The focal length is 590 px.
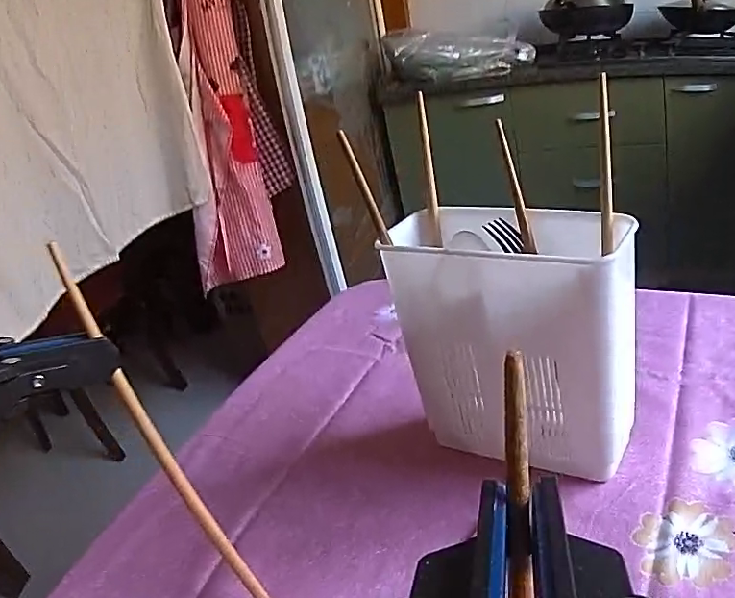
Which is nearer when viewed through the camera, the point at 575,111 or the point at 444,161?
the point at 575,111

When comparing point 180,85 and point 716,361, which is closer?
point 716,361

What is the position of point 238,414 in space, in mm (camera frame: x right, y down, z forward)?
(-120, 101, 524)

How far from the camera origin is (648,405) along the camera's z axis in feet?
1.276

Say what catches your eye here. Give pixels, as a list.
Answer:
- white slotted utensil holder (524, 340)
- darker wooden chopstick (516, 418)

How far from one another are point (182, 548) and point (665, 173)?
5.775ft

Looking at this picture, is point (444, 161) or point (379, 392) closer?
point (379, 392)

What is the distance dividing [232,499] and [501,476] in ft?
0.663

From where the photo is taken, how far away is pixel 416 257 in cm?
33.1

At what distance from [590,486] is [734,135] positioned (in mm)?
1667

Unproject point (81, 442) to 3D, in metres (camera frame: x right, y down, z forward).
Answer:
(-1.086, 0.484, 1.968)

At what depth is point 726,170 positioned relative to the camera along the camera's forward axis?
62.65 inches

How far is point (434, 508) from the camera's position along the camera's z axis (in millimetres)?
363

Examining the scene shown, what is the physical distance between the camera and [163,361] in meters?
2.132

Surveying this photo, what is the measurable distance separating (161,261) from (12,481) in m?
1.052

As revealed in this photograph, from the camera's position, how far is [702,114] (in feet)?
5.052

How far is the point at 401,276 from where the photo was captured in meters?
0.347

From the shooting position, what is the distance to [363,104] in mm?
1781
